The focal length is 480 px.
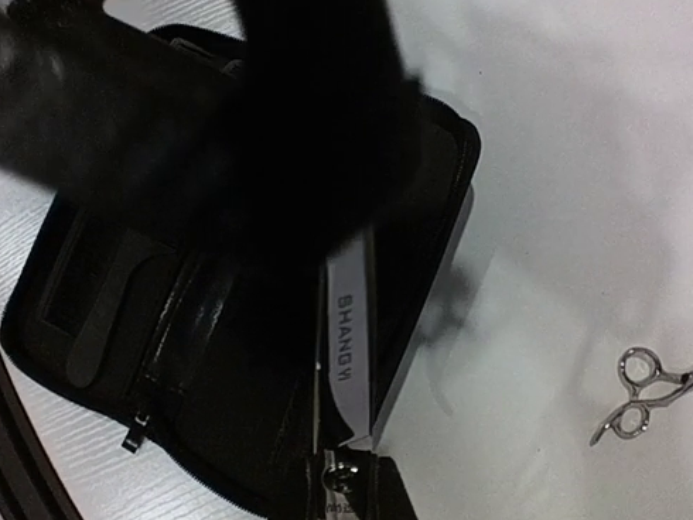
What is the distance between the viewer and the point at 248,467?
23.1cm

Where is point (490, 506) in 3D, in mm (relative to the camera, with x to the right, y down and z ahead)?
(82, 142, 246)

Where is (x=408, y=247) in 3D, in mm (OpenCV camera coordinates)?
(31, -6, 247)

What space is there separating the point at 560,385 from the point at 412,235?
0.409 ft

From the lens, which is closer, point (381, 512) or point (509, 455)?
point (381, 512)

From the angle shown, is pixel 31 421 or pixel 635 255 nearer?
pixel 31 421

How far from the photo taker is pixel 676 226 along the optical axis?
0.271 m

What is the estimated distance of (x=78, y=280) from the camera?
230 mm

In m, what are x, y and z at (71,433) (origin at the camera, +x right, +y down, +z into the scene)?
(-0.158, 0.102, 0.237)

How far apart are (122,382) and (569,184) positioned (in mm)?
278

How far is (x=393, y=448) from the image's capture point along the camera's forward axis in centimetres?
24.7

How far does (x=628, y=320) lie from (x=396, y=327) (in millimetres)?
149

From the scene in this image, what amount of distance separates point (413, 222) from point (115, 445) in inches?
8.13

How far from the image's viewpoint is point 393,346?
24.1cm

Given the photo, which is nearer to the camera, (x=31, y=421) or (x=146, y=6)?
(x=31, y=421)

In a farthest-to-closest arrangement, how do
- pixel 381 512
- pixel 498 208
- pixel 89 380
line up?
pixel 498 208, pixel 89 380, pixel 381 512

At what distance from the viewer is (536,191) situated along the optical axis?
267mm

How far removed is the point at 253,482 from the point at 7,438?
0.517 ft

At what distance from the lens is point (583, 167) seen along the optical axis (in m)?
0.271

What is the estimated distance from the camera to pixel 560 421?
0.253 metres

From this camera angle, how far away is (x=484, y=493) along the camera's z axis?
24.7cm

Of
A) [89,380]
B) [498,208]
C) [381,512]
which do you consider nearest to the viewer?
[381,512]

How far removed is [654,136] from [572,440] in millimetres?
207
